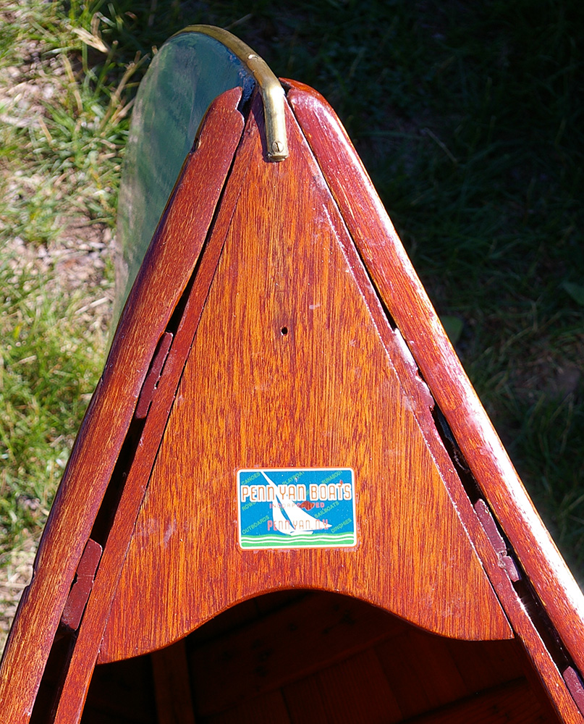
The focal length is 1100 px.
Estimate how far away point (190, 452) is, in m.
0.70
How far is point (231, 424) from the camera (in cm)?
70.8
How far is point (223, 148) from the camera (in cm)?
71.6
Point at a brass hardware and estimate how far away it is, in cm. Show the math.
Pixel: (265, 87)
Edges: (213, 25), (286, 157)
Apparent size = √((286 − 213)² + (157 − 25)²) = 151 px
Real size ≈ 9.7 cm
Depth = focal length × real size ÷ apparent size = 1100 × 9.7 ÷ 151 = 70.7 cm
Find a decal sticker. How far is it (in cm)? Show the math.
Pixel: (297, 508)
Edges: (237, 508), (353, 508)
Apparent size = 353 − 237 = 116 px
Real size ≈ 7.4 cm
Depth = focal length × real size ÷ apparent size = 1100 × 7.4 ÷ 116 = 70.2 cm
